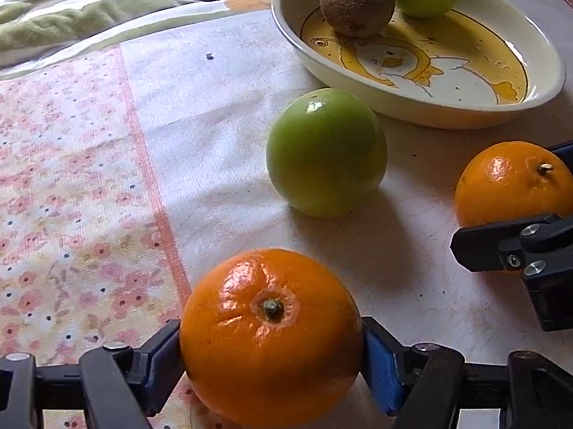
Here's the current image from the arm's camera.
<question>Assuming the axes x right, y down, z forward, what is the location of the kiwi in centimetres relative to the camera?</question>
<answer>(5.3, -14.3, 25.6)</answer>
